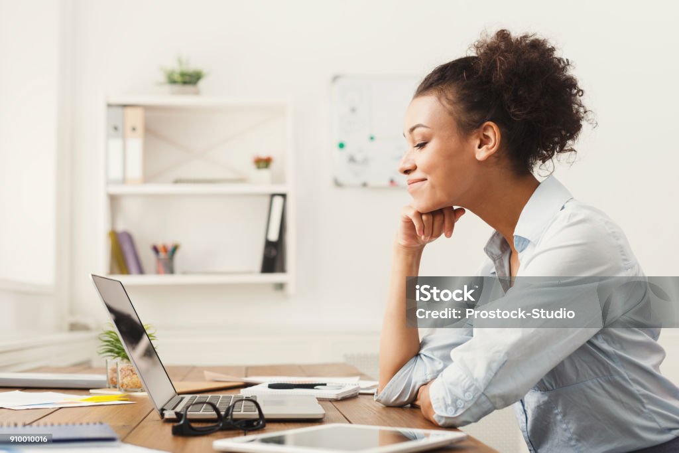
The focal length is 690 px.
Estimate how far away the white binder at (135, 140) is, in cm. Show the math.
Edge pixels: (134, 106), (134, 183)
Physical size ≈ 31.9 cm
Size in the image = 183 - 106 = 77 px
Depth = focal length * physical size / size in the image = 690 * 31.9 / 77 = 285.9 cm
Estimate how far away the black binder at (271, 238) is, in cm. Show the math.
Edge pixels: (273, 193), (272, 273)
Physical size ≈ 33.4 cm
Size in the image = sqrt((273 - 272)^2 + (273 - 193)^2) = 80 px
Depth = focal length * physical size / size in the image = 690 * 33.4 / 80 = 288.1 cm
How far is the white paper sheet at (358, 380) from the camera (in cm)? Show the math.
Edge pixels: (203, 372), (378, 386)
Physical size ≈ 38.4 cm
Size in the image = sqrt((378 - 203)^2 + (386 - 372)^2) = 176 px
Depth = focal length * physical size / size in the image = 690 * 38.4 / 176 = 150.5 cm
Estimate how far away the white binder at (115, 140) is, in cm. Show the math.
Edge pixels: (115, 106), (115, 183)
Physical size ≈ 31.9 cm
Size in the image = 183 - 106 = 77 px
Depth = focal length * physical size / size in the image = 690 * 31.9 / 77 = 285.9 cm
